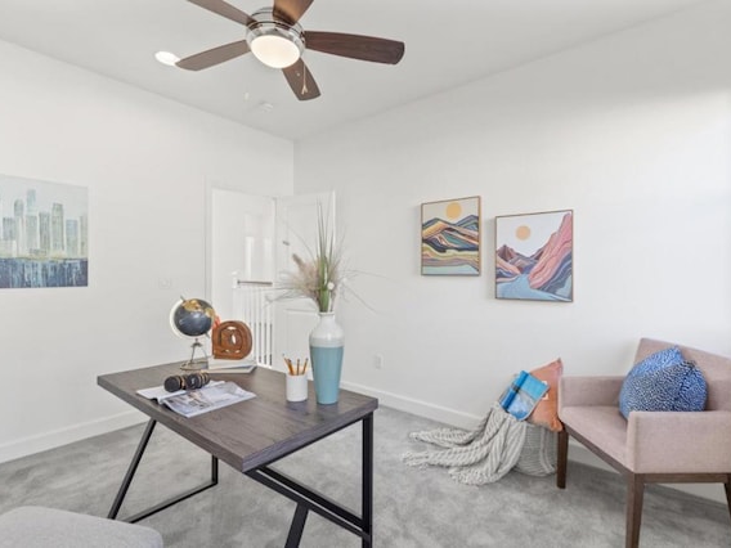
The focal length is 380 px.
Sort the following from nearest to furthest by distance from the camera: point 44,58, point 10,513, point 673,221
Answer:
point 10,513, point 673,221, point 44,58

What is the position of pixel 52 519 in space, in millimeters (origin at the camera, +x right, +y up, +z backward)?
(-959, -750, -1159)

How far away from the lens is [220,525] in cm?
184

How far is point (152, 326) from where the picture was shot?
320cm

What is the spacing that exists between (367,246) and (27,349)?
2.71 m

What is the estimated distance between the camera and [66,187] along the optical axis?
2757 mm

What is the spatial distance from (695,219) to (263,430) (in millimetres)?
2517

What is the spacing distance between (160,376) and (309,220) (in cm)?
238

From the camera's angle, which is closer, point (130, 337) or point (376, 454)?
point (376, 454)

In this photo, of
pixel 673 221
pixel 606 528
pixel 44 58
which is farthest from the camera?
pixel 44 58

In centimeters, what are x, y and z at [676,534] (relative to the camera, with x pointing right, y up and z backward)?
(147, -123, -179)

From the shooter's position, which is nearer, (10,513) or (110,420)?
(10,513)

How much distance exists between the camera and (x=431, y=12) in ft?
7.17

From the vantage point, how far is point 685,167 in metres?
2.16

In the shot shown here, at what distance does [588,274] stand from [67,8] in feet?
11.6

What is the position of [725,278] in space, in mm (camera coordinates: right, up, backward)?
(1956, -24, -2056)

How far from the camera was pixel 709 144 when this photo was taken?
2094mm

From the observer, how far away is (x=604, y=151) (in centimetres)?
242

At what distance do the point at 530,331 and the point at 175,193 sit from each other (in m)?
3.16

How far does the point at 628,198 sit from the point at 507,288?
3.06 ft

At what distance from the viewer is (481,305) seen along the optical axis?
295cm

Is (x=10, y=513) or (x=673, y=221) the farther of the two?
(x=673, y=221)

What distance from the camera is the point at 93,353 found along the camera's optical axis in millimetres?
2884
